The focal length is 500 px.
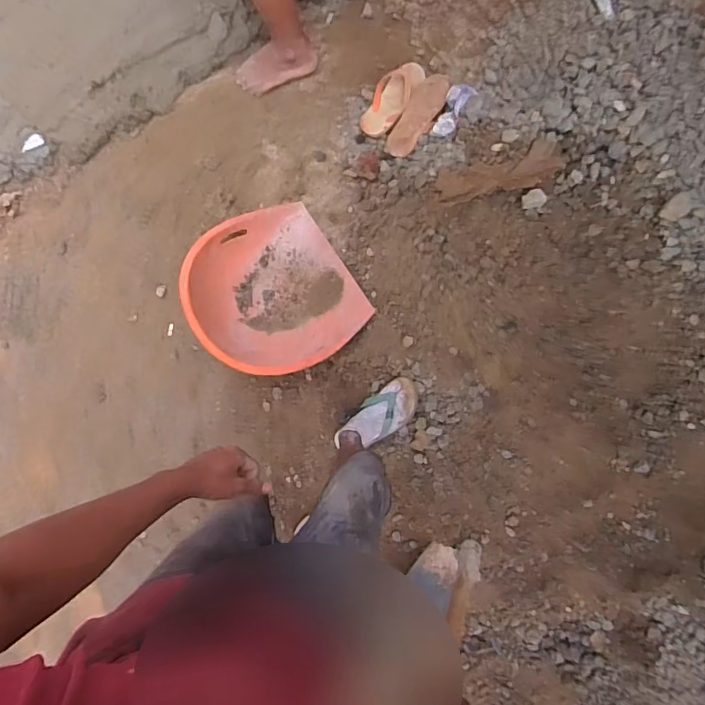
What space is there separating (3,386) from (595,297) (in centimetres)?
169.1

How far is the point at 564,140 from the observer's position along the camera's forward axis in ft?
3.789

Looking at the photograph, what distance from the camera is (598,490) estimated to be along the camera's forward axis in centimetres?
126.8

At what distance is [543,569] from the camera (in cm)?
125.2

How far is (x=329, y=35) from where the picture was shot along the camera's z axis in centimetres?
142.4

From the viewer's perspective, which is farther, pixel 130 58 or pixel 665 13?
pixel 130 58

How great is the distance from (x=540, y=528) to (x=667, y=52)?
3.808 ft

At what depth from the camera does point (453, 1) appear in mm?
1350

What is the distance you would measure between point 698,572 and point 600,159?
98.2 cm

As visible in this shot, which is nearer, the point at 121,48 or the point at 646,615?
the point at 646,615

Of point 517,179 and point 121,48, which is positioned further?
point 121,48

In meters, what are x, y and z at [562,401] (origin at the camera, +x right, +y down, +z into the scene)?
(0.558, 0.132, 1.306)

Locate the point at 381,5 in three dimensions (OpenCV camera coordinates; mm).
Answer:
(80, -938, 1391)

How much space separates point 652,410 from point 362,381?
738 mm

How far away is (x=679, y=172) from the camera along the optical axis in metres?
1.086

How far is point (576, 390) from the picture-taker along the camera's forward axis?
1293mm

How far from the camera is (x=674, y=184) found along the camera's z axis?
3.562 feet

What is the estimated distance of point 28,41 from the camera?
1.516 meters

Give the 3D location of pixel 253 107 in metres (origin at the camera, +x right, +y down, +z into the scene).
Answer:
(-0.271, -0.672, 1.410)

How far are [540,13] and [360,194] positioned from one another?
2.083 feet

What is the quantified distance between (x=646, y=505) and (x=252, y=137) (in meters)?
1.437
